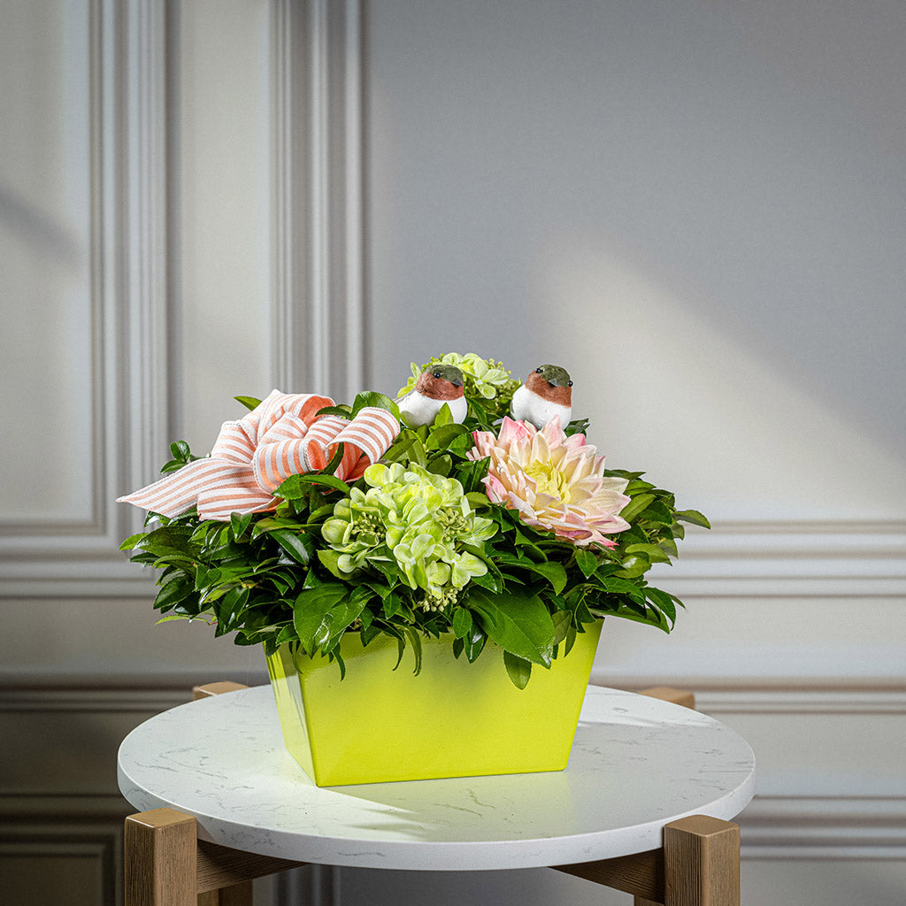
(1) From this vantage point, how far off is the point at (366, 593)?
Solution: Approximately 83.4 cm
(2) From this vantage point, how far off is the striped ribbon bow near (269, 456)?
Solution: Approximately 85.7 cm
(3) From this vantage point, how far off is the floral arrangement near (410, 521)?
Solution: Approximately 82.1 cm
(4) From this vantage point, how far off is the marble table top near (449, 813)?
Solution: Approximately 85.8 cm
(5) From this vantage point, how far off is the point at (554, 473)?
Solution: Approximately 86.9 cm
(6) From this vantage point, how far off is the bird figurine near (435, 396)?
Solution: Approximately 90.5 cm
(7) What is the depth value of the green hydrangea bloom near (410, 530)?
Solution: Approximately 82.0 cm
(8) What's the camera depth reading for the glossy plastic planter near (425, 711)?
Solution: Approximately 90.2 cm
